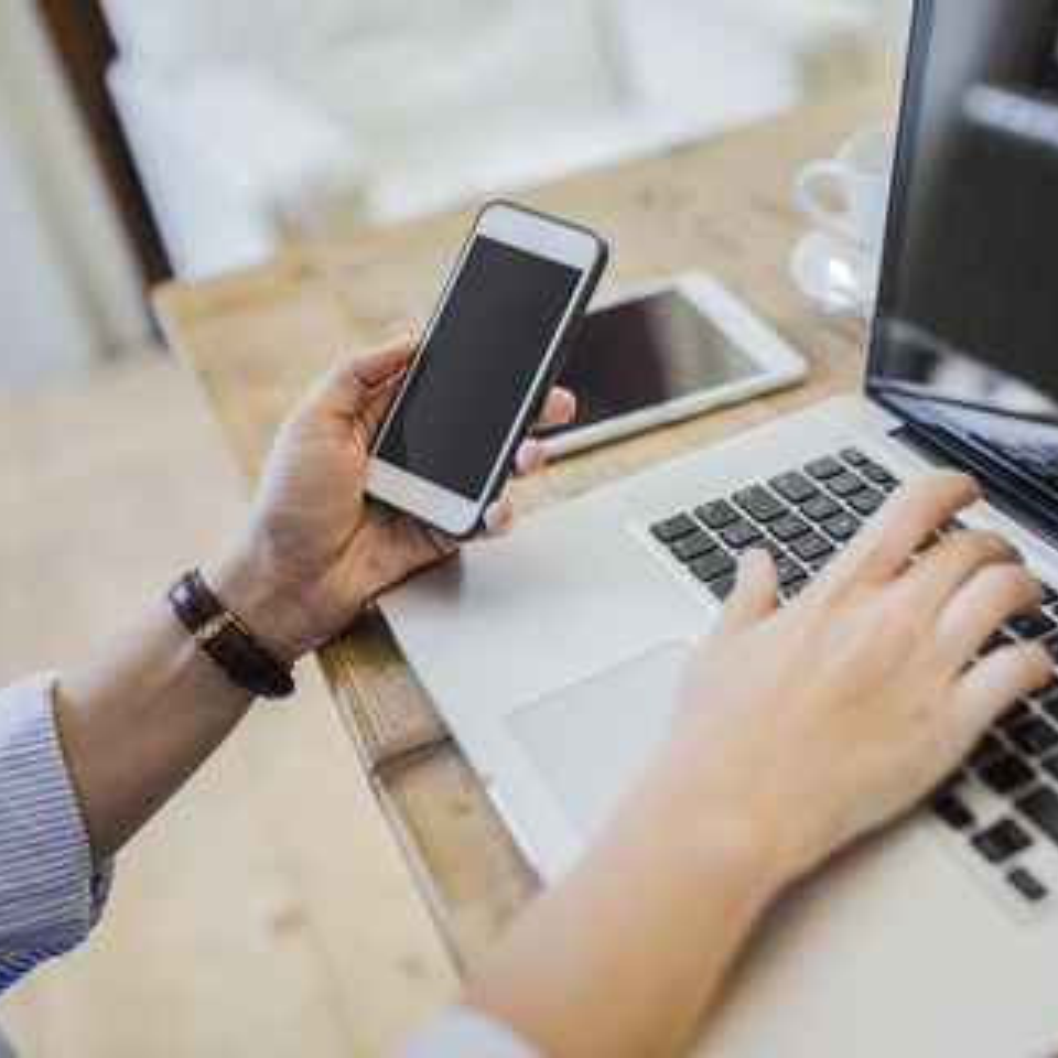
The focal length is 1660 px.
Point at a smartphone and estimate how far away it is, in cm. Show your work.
Pixel: (484, 365)
Opposite edges: (414, 514), (553, 219)
Apparent size = sqrt((553 - 414)**2 + (514 - 219)**2) = 326 px
Real size ~ 13.7 cm
Depth = focal length * real size / apparent size = 1660 * 13.7 / 326 = 69.8 cm
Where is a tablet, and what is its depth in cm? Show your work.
Pixel: (666, 358)
Opposite edges: (540, 431), (768, 325)
Apparent size = sqrt((768 - 540)**2 + (431 - 325)**2) = 251 px
Real size ~ 12.7 cm
Depth = focal length * real size / apparent size = 1660 * 12.7 / 251 = 84.0 cm
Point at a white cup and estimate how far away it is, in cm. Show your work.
Pixel: (854, 186)
Opposite edges: (834, 236), (874, 127)
Apparent size = sqrt((874 - 834)**2 + (236 - 127)**2) = 116 px
Real size ~ 5.9 cm
Depth = focal length * real size / apparent size = 1660 * 5.9 / 116 = 84.4 cm
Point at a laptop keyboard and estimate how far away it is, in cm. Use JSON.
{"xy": [1049, 738], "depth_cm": 57.0}
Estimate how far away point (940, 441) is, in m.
0.724
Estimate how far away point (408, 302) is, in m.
0.937
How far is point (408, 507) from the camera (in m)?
0.693
